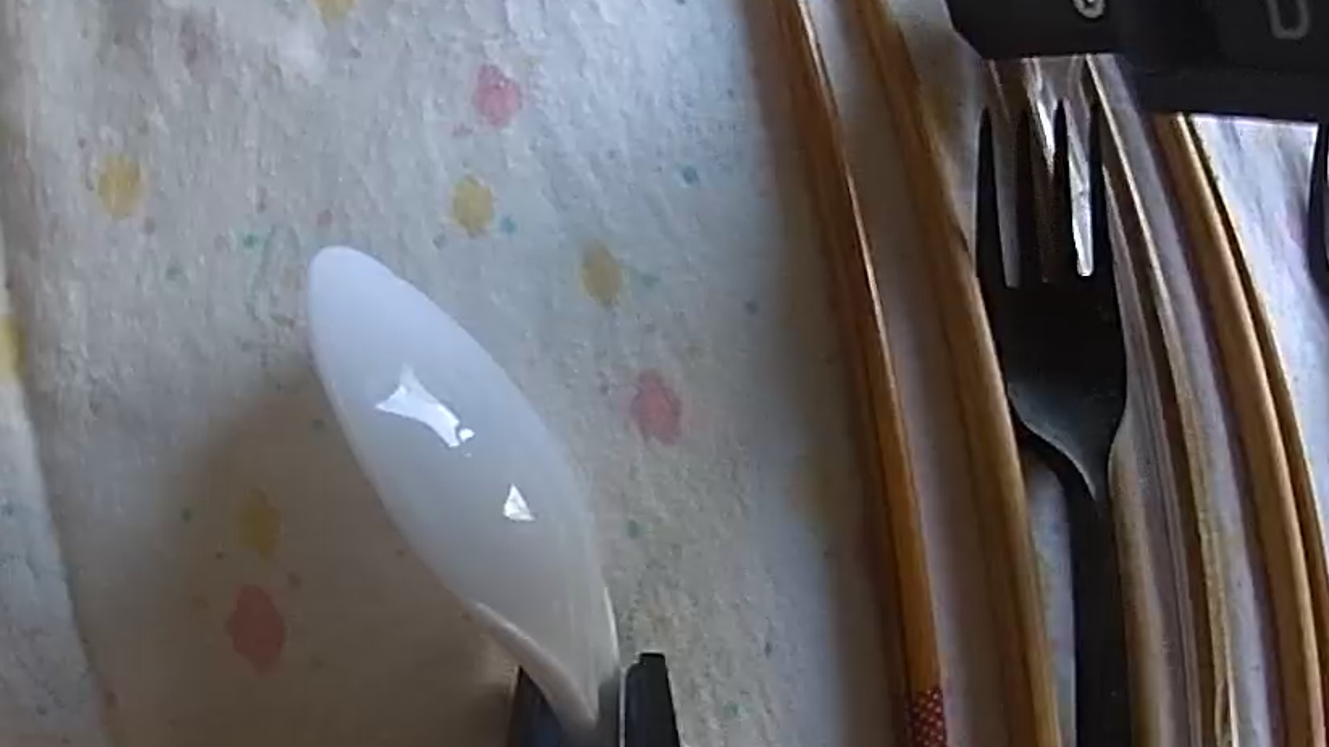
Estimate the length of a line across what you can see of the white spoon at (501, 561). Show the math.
Real size ~ 2.1 cm
Edges: (453, 590), (590, 508)
Apparent size = sqrt((590 - 453)**2 + (590 - 508)**2) = 160 px
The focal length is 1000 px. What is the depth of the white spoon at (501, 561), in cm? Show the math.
Depth = focal length * real size / apparent size = 1000 * 2.1 / 160 = 13.1 cm
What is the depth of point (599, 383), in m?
0.134
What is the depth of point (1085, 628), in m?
0.144
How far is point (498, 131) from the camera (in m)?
0.134
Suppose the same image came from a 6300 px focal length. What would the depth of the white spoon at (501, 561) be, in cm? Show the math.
Depth = focal length * real size / apparent size = 6300 * 2.1 / 160 = 82.7 cm
